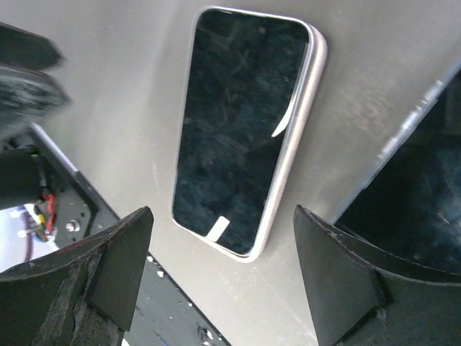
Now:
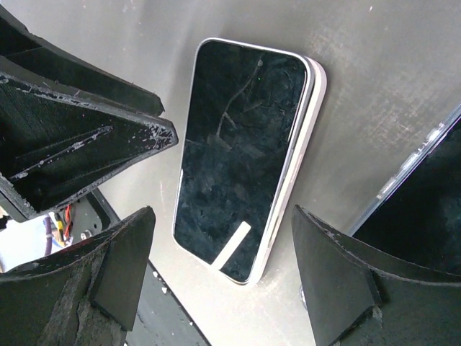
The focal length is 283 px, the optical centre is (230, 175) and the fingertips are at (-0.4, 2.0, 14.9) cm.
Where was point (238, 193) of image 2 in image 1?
[240, 164]
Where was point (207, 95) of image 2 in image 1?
[206, 66]
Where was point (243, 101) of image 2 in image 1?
[245, 70]
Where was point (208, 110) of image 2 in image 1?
[208, 82]
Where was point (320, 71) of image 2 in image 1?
[322, 37]
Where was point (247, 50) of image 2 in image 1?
[249, 17]
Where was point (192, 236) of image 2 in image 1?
[192, 212]
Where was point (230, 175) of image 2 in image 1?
[231, 146]
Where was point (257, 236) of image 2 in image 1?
[260, 205]
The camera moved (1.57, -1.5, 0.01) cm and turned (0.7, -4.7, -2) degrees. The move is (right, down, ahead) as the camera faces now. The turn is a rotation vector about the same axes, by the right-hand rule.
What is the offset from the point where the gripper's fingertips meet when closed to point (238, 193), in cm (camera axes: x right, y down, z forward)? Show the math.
Same point in image 1: (240, 164)
Lens distortion: small
With the camera's turn undone = (240, 164) rotated by (-0.7, 4.7, 2) degrees = (264, 168)
Shift in x = 264 − 238 = 26 px
Pixels from centre = 264 − 230 = 34 px
Depth = (focal length × move right − pixels from centre × move ahead) / shift = (283 × 1.57 − 34 × 0.01) / 26 = (444.31 − 0.34) / 26 = 443.97 / 26 = 17.1 cm
Right of the camera = (x − centre x) × depth / focal length = (238 − 230) × 17.1 / 283 = 0.5 cm
Down from the camera = (y − centre y) × depth / focal length = (193 − 175) × 17.1 / 283 = 1.1 cm
From the fingertips = (right, down, depth) − fingertips = (0.5, 1.1, 17.1) − (-0.4, 2.0, 14.9) = (0.9, -0.9, 2.2) cm
Between the fingers? no
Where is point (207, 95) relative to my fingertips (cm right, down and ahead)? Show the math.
Same point in image 1: (206, 66)
Lens distortion: small
With the camera's turn undone = (206, 66) rotated by (-0.7, 4.7, 2) degrees = (233, 70)
Shift in x = 233 − 207 = 26 px
Pixels from centre = 233 − 230 = 3 px
Depth = (focal length × move right − pixels from centre × move ahead) / shift = (283 × 1.57 − 3 × 0.01) / 26 = (444.31 − 0.03) / 26 = 444.28 / 26 = 17.1 cm
Right of the camera = (x − centre x) × depth / focal length = (207 − 230) × 17.1 / 283 = -1.4 cm
Down from the camera = (y − centre y) × depth / focal length = (95 − 175) × 17.1 / 283 = -4.8 cm
From the fingertips = (right, down, depth) − fingertips = (-1.4, -4.8, 17.1) − (-0.4, 2.0, 14.9) = (-1.0, -6.8, 2.2) cm
Between the fingers? no
